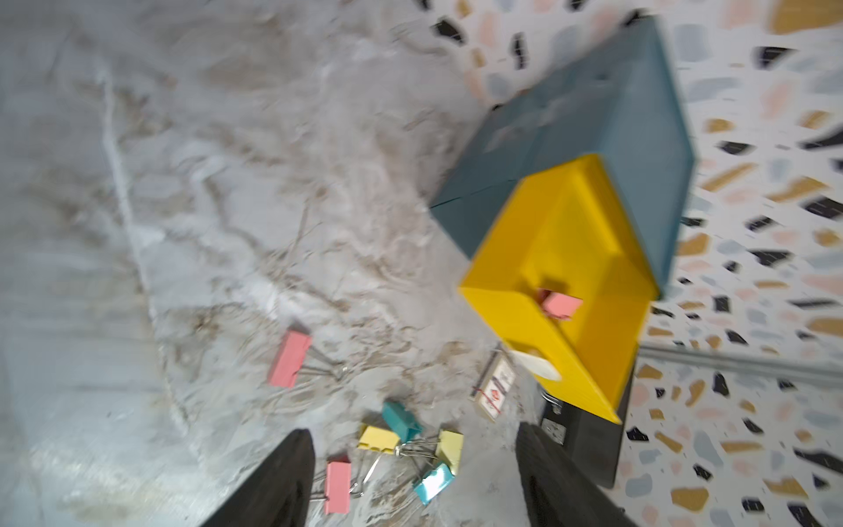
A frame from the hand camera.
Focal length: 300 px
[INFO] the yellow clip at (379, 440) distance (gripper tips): 0.287 m.
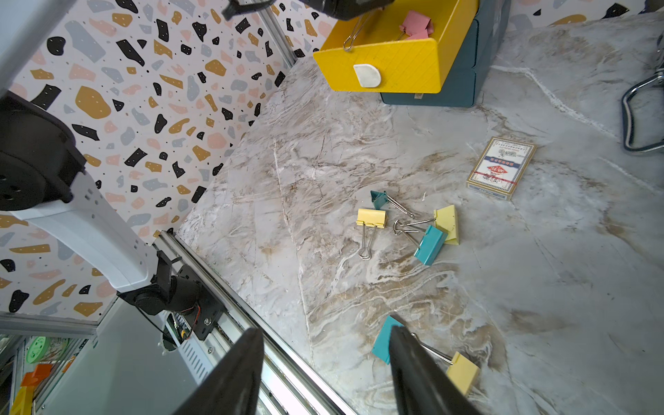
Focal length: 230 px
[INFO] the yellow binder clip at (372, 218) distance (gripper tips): 0.319 m.
